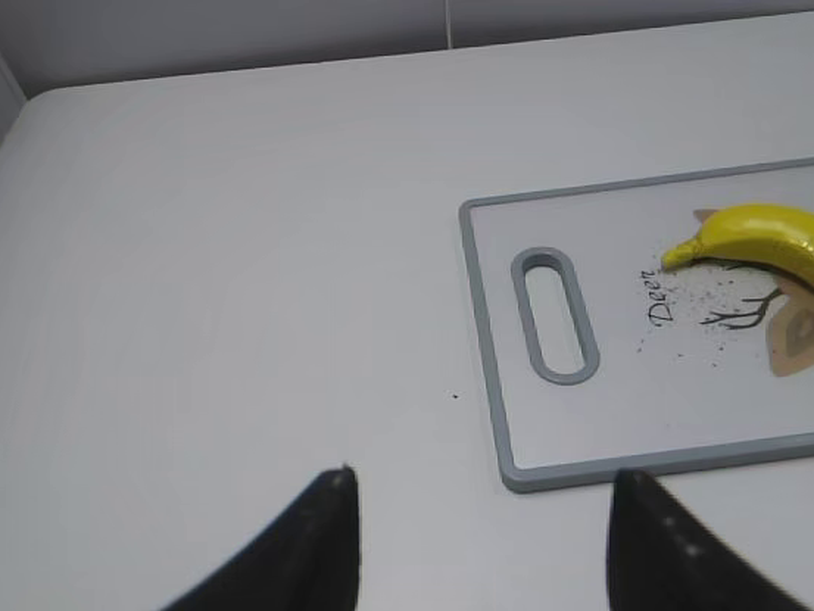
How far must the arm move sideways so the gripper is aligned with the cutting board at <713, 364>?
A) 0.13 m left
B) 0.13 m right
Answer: B
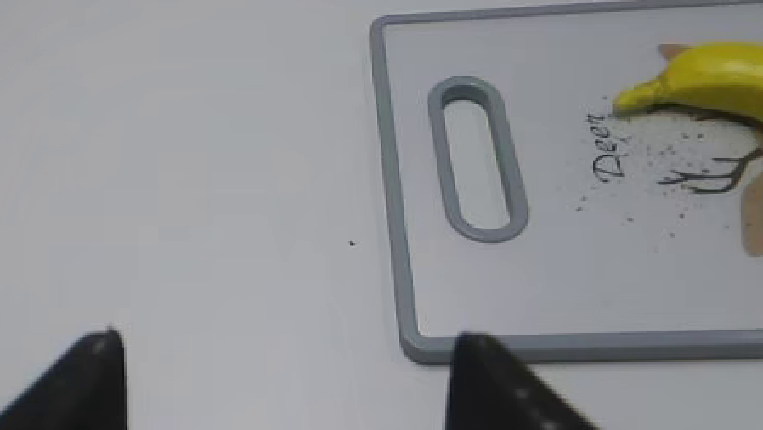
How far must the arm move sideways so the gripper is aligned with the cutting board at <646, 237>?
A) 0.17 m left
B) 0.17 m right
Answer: B
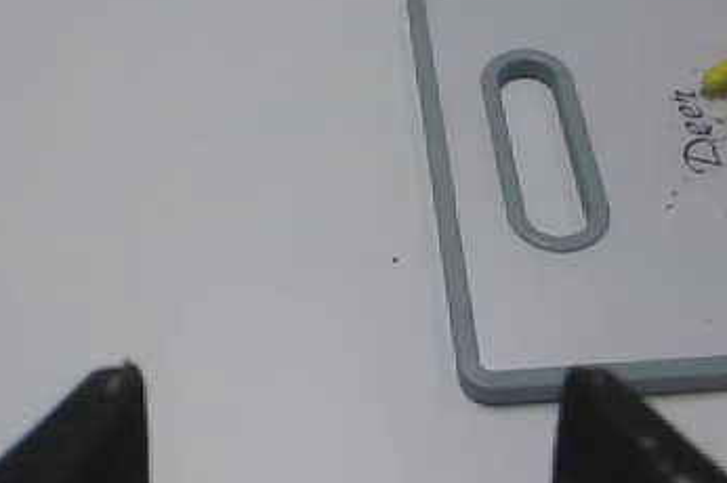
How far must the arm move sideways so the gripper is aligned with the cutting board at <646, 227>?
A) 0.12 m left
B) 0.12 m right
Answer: B
